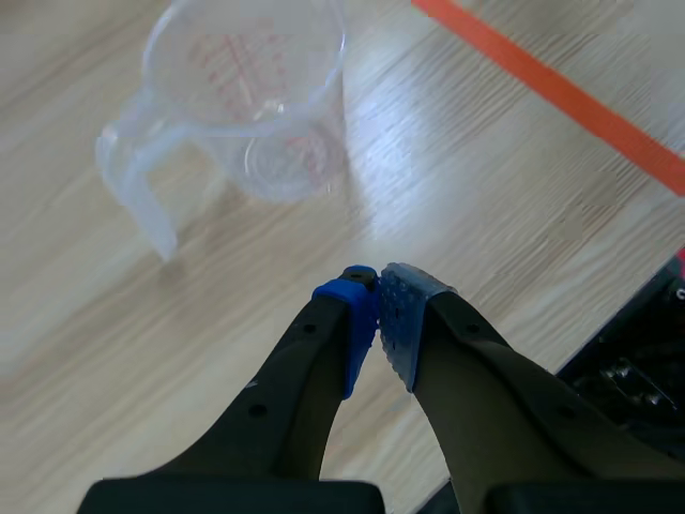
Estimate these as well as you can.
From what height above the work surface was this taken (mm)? 225
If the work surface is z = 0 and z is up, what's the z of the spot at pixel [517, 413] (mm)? 147
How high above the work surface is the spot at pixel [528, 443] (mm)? 149
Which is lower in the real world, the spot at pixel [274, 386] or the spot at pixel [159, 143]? spot at pixel [159, 143]
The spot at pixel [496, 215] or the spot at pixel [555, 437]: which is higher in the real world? spot at pixel [555, 437]
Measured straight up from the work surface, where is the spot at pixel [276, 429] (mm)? 157
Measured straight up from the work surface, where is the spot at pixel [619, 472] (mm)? 160
